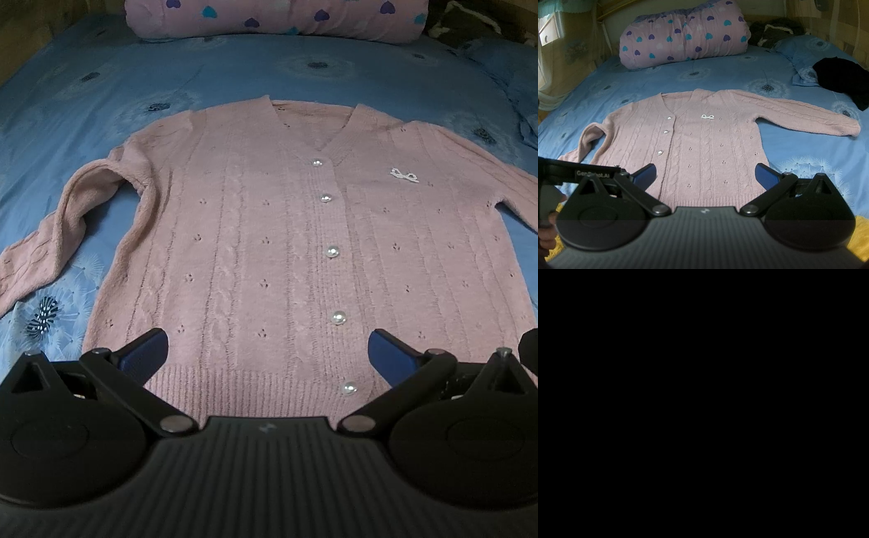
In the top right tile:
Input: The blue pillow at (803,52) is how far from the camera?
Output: Maybe 64.4 cm.
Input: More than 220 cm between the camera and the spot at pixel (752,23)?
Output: No
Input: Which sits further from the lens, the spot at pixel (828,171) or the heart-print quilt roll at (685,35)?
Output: My answer is the heart-print quilt roll at (685,35).
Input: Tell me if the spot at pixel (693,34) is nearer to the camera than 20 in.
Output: No
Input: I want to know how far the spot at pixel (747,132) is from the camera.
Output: 34.9 cm, roughly.
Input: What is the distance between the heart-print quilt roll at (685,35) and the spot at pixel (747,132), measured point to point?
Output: My estimate is 72.9 cm.
